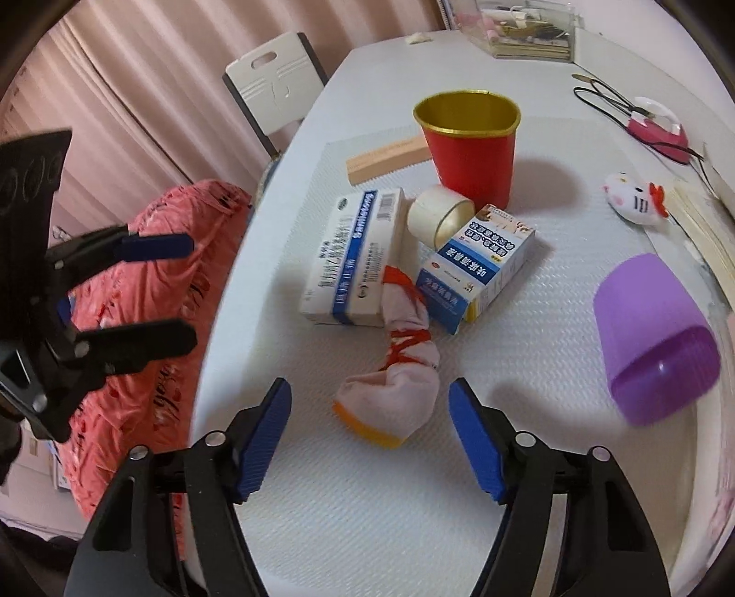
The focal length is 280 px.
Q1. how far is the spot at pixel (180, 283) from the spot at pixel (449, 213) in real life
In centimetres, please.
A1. I'd say 106.5 cm.

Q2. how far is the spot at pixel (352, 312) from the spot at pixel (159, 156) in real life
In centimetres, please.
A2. I'd say 167.7 cm.

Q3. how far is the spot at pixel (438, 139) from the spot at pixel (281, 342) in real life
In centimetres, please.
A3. I'd say 17.0 cm.

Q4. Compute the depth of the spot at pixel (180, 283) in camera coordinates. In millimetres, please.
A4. I'd say 907 mm.

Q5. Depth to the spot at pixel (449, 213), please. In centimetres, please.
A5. Around 15.3 cm.

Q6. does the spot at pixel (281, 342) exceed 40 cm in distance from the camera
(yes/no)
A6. no

